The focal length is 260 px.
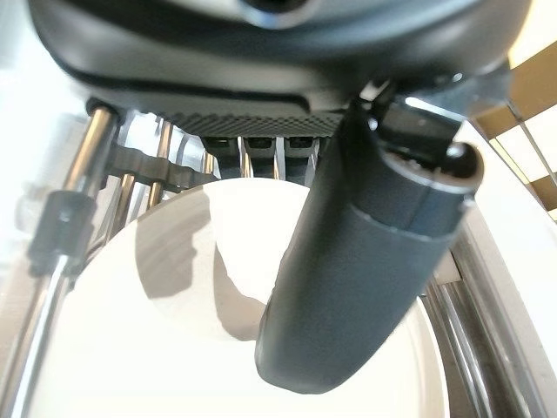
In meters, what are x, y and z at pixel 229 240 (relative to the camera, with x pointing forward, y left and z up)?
(0.151, 0.033, -0.012)

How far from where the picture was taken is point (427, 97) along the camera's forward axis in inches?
1.87

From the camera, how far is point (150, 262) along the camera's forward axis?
0.459 feet

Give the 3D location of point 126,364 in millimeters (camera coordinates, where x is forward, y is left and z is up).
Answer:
(139, 83, -75)

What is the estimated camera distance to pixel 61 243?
0.332 feet

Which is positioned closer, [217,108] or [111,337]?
[217,108]

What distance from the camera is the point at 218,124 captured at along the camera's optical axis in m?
0.074

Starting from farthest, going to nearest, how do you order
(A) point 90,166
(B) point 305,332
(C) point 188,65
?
(A) point 90,166
(B) point 305,332
(C) point 188,65

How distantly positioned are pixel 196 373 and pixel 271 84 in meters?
0.149

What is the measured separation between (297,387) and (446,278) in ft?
0.663

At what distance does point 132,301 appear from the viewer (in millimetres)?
140

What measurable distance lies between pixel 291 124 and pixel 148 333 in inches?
5.28

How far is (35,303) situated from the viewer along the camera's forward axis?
0.104 meters

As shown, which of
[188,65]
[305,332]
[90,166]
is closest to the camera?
[188,65]

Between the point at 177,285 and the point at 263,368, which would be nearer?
the point at 263,368

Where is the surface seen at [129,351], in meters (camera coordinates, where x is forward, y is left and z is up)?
(0.140, 0.082, -0.069)

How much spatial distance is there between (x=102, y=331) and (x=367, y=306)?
0.451 feet

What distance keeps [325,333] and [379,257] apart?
0.095 feet

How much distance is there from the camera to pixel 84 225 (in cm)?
10.6

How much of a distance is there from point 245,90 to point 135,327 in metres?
0.141

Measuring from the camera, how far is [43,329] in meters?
0.105

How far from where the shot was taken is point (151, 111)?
0.226 feet

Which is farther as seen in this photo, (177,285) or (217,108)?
(177,285)
